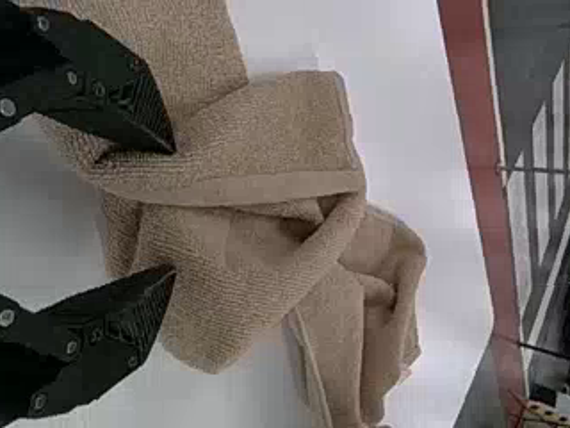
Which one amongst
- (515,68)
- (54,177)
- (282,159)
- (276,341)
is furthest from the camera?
(515,68)

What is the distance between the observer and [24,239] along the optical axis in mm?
212

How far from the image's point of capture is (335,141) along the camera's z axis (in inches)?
11.85

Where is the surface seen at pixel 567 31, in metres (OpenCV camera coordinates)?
(3.596, -2.331, 4.615)

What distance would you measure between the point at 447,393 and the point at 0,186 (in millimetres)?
679

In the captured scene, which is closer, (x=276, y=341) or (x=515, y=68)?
(x=276, y=341)

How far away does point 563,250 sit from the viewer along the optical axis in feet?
21.328

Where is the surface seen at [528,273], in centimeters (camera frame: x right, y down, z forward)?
(308.2, 75.8, 465.8)

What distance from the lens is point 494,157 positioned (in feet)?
10.226

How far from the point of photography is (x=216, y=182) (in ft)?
0.759

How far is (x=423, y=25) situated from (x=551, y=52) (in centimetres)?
499.5

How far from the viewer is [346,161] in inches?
12.09

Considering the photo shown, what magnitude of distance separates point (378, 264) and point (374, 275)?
13 mm

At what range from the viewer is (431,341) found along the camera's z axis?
563 millimetres

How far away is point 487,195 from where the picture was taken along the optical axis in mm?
3115

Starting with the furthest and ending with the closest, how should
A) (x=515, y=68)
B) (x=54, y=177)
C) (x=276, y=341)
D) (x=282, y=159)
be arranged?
1. (x=515, y=68)
2. (x=276, y=341)
3. (x=282, y=159)
4. (x=54, y=177)

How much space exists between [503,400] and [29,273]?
5.689 m

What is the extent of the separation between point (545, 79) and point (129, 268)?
5.120 m

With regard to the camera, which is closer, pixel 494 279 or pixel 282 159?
pixel 282 159

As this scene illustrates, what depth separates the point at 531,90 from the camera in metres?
3.742

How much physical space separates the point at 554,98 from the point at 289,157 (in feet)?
18.188

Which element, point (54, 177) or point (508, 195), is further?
point (508, 195)

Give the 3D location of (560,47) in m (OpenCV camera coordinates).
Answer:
(3.339, -2.025, 4.405)
